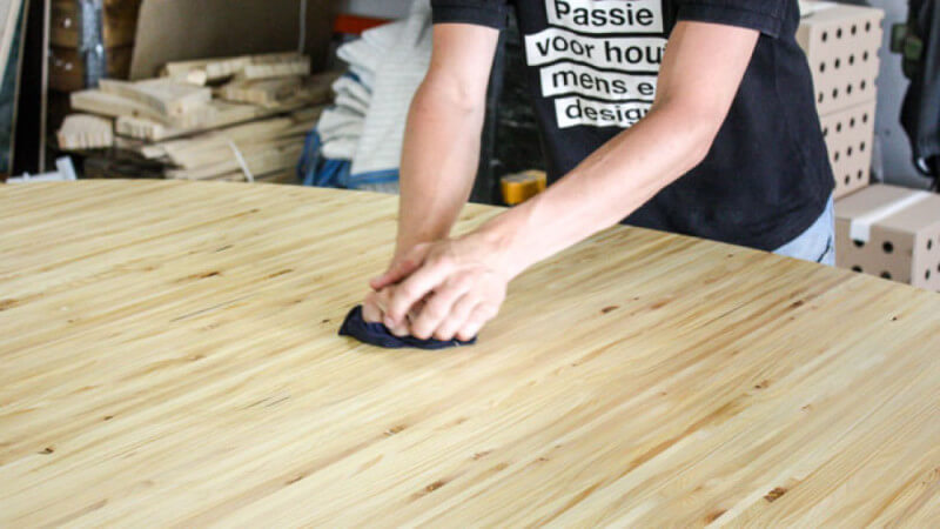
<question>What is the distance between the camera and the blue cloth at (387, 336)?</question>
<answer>1.92 m</answer>
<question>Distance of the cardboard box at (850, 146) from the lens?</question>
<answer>3.53 m</answer>
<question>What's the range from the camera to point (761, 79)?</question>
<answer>2.16 m</answer>
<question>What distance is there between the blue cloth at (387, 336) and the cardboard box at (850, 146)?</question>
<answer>1.90 m</answer>
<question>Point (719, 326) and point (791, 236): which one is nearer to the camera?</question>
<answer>point (719, 326)</answer>
